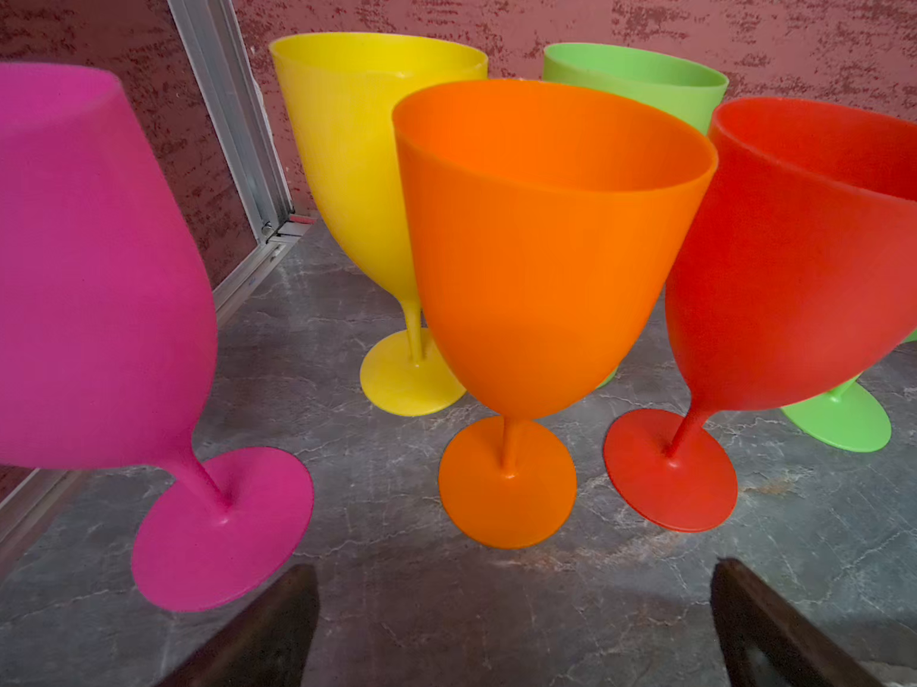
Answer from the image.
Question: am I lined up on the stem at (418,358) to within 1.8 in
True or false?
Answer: False

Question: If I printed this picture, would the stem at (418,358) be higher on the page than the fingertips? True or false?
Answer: True

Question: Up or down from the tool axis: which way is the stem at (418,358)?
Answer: Down

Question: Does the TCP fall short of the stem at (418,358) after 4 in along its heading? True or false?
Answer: True

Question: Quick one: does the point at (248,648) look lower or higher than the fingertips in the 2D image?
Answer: Lower

